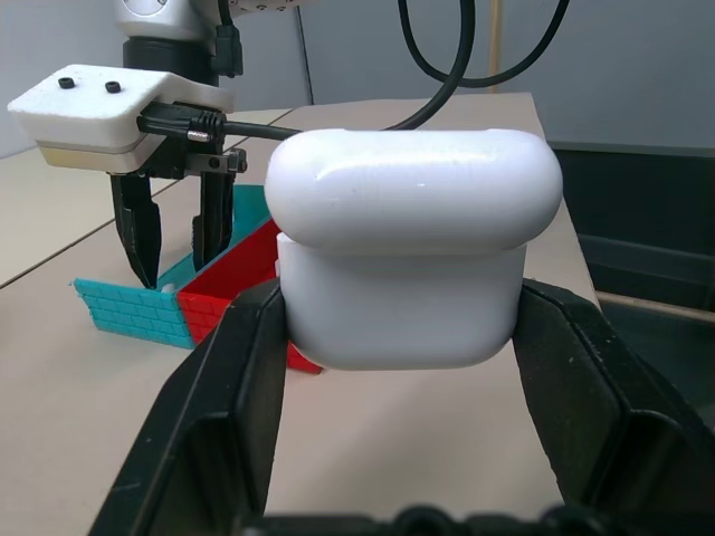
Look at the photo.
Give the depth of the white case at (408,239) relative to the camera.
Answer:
It's about 7.2 cm away.
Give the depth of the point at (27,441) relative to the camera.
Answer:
It's about 18.1 cm away.
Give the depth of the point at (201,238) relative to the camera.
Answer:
It's about 25.4 cm away.
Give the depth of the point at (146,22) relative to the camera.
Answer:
It's about 20.9 cm away.
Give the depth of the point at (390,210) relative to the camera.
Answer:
It's about 6.9 cm away.
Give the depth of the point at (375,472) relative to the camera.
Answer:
It's about 14.7 cm away.
